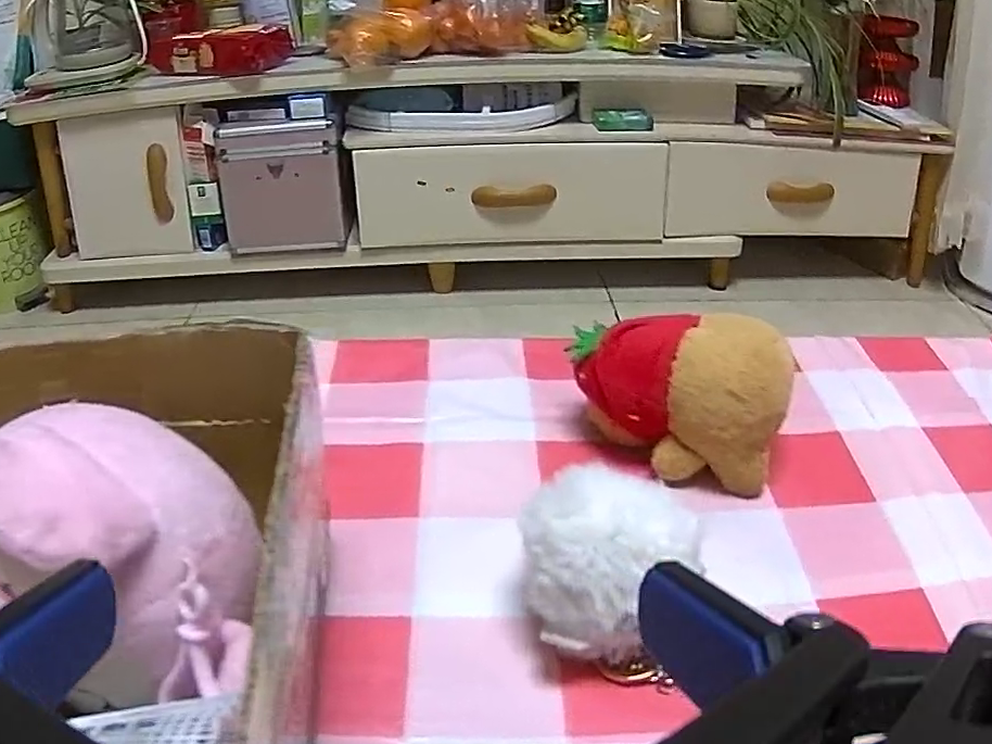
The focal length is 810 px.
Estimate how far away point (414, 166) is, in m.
1.249
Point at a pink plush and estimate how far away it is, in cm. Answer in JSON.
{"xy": [104, 509], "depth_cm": 17.8}
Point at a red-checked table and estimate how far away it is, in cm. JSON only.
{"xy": [929, 488], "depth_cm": 30.9}
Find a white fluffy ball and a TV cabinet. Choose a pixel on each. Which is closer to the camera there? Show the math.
White fluffy ball: pixel (603, 553), depth: about 24.0 cm
TV cabinet: pixel (495, 162), depth: about 124.2 cm
Depths: 24.0 < 124.2
Closer to the camera: white fluffy ball
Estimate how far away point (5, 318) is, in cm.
144.2
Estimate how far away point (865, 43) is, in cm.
124.6
